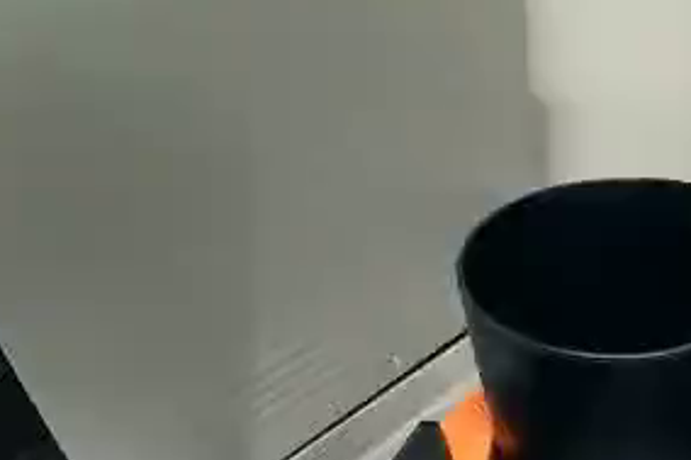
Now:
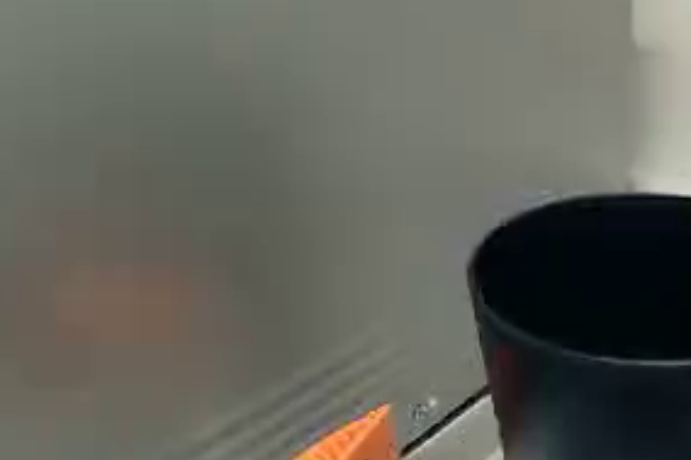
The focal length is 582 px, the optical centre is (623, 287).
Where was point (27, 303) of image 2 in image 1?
[172, 290]
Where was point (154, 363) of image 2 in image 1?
[230, 326]
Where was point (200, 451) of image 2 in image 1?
[252, 380]
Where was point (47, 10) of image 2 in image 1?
[187, 141]
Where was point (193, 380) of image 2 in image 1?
[250, 337]
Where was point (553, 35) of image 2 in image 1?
[468, 112]
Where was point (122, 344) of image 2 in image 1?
[215, 314]
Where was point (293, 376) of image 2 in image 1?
[305, 337]
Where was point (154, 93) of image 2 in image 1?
[235, 177]
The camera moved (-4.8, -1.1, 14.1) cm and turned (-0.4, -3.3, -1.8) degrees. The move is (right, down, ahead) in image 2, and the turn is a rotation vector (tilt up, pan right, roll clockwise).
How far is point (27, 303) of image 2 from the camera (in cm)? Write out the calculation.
In image 1: (172, 290)
Lens distortion: too large to triangulate
Depth ≈ 14.0 cm
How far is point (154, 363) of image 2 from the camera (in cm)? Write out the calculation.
In image 1: (230, 326)
Lens distortion: small
Without the rotation = (230, 326) rotated by (0.4, 3.3, 1.8) degrees = (276, 309)
Shift in x = 276 - 154 = 122 px
Pixels from centre = 276 - 623 = -347 px
Depth = (focal length * move right - pixels from centre * move ahead) / shift = (582 * (-4.8) - (-347) * 14.1) / 122 = (-2793.6 - (-4892.7)) / 122 = 2099.1 / 122 = 17.2 cm
